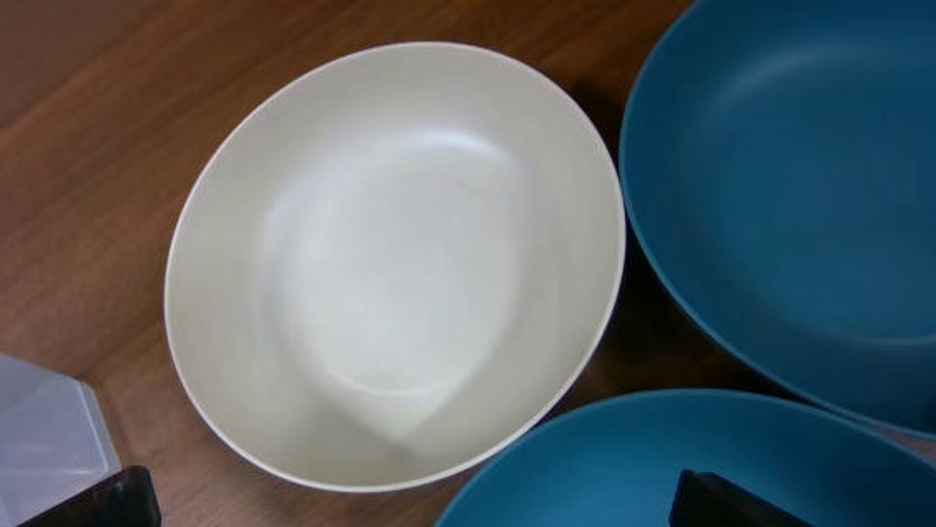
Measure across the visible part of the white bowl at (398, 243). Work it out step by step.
Real span ≈ 20.2 cm
Opposite edges: (222, 438), (566, 95)
Span in the image = √((566 − 222)² + (438 − 95)²) = 486 px
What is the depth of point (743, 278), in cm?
22.8
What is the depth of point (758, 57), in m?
0.25
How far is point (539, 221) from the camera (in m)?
0.26
